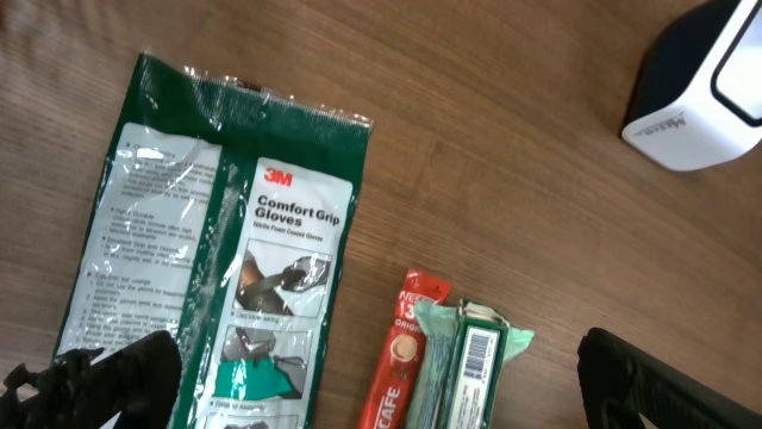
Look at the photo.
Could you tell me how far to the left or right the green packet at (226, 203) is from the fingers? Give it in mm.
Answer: left by 85
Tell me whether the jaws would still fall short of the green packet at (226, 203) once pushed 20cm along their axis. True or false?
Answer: False.
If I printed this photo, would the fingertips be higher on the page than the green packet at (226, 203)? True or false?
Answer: False.
